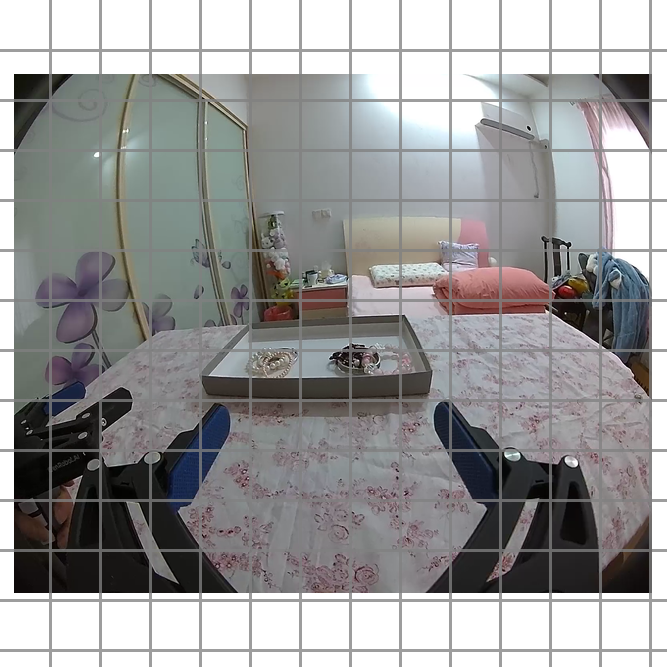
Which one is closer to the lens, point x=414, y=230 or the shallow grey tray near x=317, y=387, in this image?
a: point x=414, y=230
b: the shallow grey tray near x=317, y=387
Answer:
b: the shallow grey tray near x=317, y=387
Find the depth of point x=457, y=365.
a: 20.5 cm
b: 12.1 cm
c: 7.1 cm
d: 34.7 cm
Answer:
d: 34.7 cm
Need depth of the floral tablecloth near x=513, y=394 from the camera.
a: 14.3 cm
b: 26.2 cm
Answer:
b: 26.2 cm
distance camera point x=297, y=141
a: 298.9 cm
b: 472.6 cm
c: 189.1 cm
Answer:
c: 189.1 cm
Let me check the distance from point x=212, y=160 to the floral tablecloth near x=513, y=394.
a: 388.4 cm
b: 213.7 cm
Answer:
b: 213.7 cm
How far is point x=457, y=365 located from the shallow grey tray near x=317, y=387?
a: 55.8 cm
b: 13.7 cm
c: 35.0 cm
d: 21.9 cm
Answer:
d: 21.9 cm
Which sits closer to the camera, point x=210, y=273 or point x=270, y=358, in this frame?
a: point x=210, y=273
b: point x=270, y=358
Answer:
b: point x=270, y=358
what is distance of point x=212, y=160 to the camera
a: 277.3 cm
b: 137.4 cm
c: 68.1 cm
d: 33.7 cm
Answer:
b: 137.4 cm
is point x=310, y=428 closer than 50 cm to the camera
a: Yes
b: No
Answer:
a: Yes
